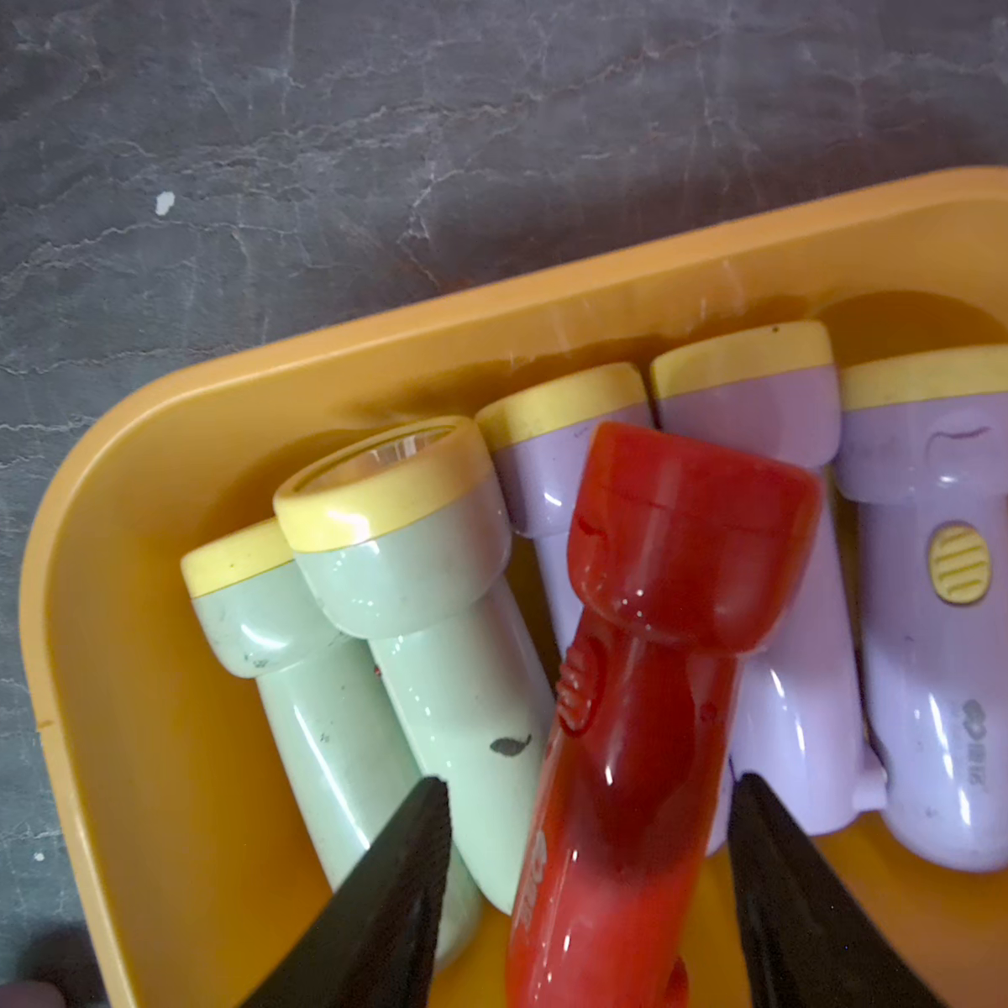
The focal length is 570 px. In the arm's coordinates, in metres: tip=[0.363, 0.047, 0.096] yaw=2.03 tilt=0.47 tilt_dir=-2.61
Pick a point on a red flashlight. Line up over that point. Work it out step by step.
Red flashlight: pixel (695, 519)
Spot straight below the gripper: (585, 811)
Offset right in the picture ~ 0.019 m
Offset up in the picture ~ 0.047 m
Picture right, in the arm's axes = (cos(yaw), sin(yaw)) = (cos(2.03), sin(2.03)) = (-0.443, 0.896)
Picture up, in the arm's axes = (-sin(yaw), cos(yaw)) = (-0.896, -0.443)
Move = offset right * picture right + offset up * picture up = 0.019 * (-0.443, 0.896) + 0.047 * (-0.896, -0.443) = (-0.051, -0.004) m
Goal = tip + move = (0.363, 0.047) + (-0.051, -0.004) = (0.312, 0.043) m
Distance to move = sqrt((-0.051)**2 + (-0.004)**2) = 0.051 m
Already lined up (within 0.02 m)? 0.051 >= 0.02, so no
